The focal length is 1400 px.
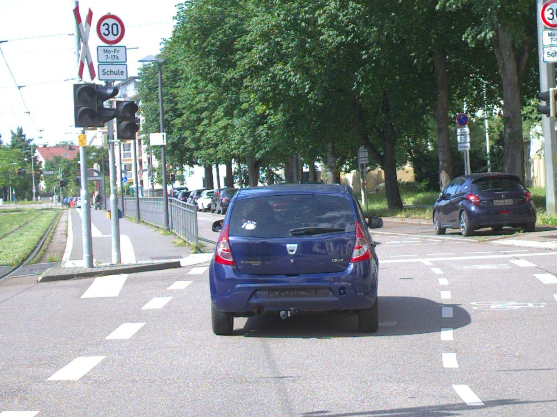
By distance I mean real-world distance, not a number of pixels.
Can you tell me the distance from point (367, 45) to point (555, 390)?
37.7 meters

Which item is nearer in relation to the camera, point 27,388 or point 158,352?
point 27,388

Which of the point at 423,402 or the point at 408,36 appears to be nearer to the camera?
the point at 423,402

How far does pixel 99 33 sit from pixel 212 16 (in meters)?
28.4

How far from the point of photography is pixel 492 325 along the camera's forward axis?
14.7m

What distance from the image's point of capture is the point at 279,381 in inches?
431

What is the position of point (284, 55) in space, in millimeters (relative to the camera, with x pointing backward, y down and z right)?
(-47483, -5183, 184)

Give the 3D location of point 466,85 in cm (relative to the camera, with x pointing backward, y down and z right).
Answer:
(-5167, -453, 697)

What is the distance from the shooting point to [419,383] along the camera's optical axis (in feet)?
35.7

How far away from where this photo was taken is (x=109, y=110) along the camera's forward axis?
2372 cm

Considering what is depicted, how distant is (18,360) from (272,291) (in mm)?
2549

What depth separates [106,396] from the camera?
33.9 ft

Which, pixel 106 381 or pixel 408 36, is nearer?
pixel 106 381

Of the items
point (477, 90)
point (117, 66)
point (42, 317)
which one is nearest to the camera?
point (42, 317)

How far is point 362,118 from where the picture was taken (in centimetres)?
5660

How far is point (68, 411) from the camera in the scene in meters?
9.64

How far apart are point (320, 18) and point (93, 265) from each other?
16.4m

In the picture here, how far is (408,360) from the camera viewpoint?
12222mm

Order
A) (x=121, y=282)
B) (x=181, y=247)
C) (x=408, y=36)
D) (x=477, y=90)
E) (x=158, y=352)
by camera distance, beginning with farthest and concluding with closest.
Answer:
(x=477, y=90) → (x=408, y=36) → (x=181, y=247) → (x=121, y=282) → (x=158, y=352)

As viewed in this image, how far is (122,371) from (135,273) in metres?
11.8

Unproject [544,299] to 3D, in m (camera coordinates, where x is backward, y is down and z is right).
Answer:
(-17.16, 1.11, 3.27)

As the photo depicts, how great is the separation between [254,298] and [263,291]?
12cm

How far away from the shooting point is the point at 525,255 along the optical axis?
24512 millimetres
